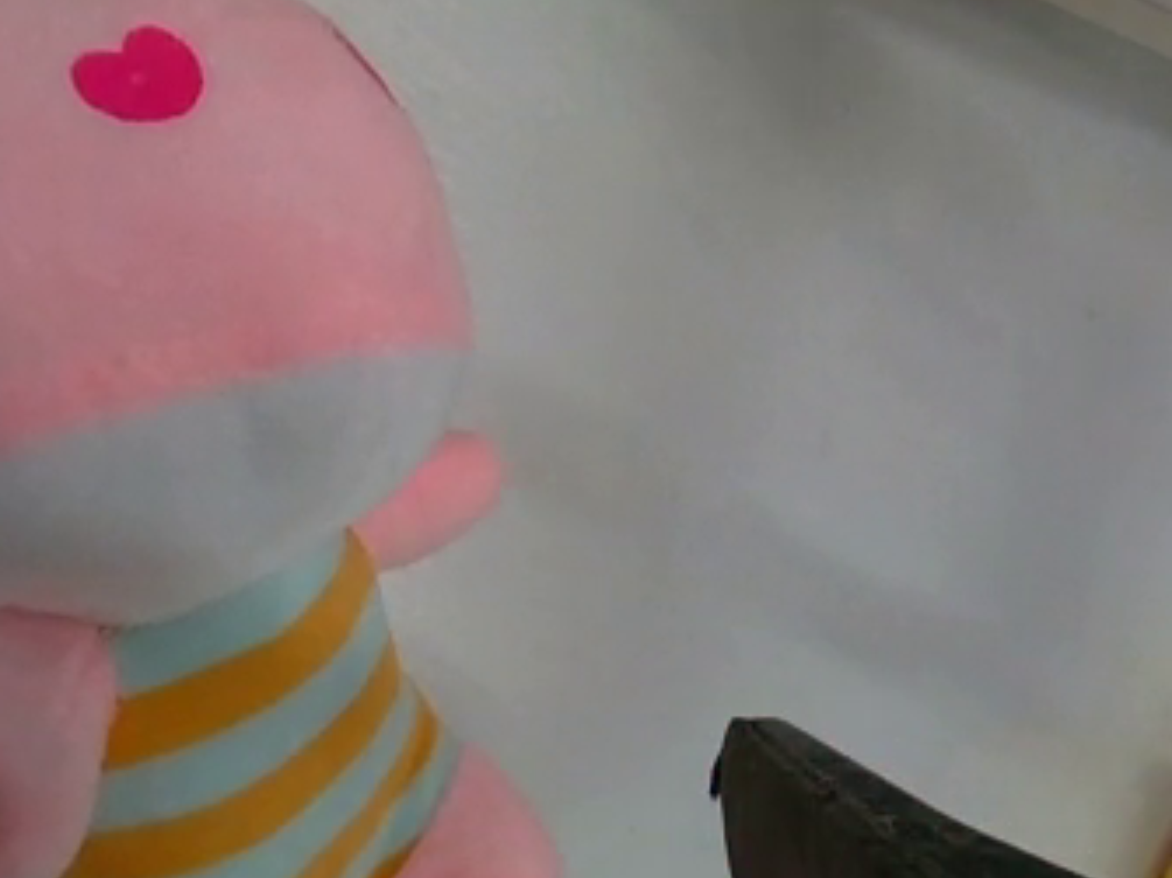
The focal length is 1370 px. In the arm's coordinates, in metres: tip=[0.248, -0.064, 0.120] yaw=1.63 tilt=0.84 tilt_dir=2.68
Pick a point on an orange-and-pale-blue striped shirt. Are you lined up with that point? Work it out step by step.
Orange-and-pale-blue striped shirt: pixel (274, 767)
Going straight down, the gripper lands at: (200, 660)
Error right in the image ≈ 0.011 m
Error up in the image ≈ -0.018 m
Image right, in the arm's axes = (cos(yaw), sin(yaw)) = (cos(1.63), sin(1.63)) = (-0.059, 0.998)
Image up, in the arm's axes = (-sin(yaw), cos(yaw)) = (-0.998, -0.059)
Move = error right × image right + error up × image up = 0.011 × (-0.059, 0.998) + (-0.018) × (-0.998, -0.059) = (0.017, 0.012) m
Goal = tip + move = (0.248, -0.064) + (0.017, 0.012) = (0.265, -0.052) m
Distance to move = √(0.017² + 0.012²) = 0.021 m
Lined up (within 0.02 m)? 0.021 ≥ 0.02, so no
